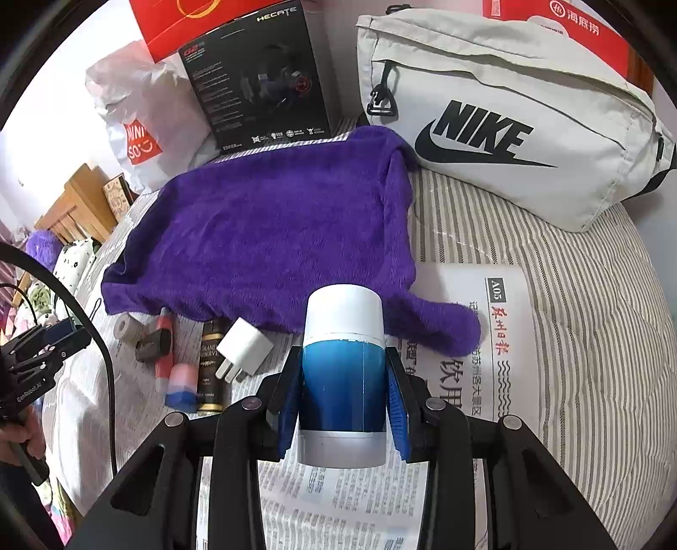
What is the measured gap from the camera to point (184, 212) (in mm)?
306

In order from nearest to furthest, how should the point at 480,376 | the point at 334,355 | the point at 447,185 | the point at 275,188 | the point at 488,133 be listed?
the point at 334,355 < the point at 480,376 < the point at 488,133 < the point at 447,185 < the point at 275,188

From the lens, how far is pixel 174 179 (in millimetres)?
313

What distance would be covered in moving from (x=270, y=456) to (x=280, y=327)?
12.6 centimetres

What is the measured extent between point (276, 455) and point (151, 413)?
0.618ft

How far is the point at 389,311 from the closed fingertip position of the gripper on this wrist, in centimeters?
3.8

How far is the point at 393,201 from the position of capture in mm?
199

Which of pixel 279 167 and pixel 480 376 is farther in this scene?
pixel 279 167

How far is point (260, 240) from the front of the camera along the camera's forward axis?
24.0 centimetres

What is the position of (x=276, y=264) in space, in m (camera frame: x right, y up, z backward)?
(-0.058, 0.020, -0.219)

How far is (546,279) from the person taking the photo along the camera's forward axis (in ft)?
0.568

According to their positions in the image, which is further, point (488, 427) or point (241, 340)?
point (241, 340)

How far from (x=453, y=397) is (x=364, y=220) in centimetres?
16.4

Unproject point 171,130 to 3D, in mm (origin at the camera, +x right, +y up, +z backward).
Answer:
(-281, 256, -297)

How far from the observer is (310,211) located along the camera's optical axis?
25.0 centimetres

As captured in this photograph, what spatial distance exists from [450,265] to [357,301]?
120 millimetres

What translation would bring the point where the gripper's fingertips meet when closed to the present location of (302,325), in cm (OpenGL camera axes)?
(-2.9, 1.1, -4.4)

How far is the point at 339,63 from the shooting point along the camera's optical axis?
0.301m

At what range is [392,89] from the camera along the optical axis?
210 millimetres

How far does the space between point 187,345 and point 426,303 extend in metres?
0.195

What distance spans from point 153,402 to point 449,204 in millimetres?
334

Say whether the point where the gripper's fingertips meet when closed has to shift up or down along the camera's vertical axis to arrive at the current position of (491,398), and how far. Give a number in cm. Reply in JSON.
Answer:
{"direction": "down", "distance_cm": 3.3}

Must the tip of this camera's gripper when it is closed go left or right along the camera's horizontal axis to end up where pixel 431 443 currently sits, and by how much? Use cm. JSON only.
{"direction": "right", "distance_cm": 2.4}

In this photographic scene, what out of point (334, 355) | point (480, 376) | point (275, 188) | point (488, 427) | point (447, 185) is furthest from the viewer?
point (275, 188)

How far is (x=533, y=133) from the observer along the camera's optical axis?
15.1cm

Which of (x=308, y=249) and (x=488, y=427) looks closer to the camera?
(x=488, y=427)

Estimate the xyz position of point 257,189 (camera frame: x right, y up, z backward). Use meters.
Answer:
(-0.106, 0.120, -0.291)
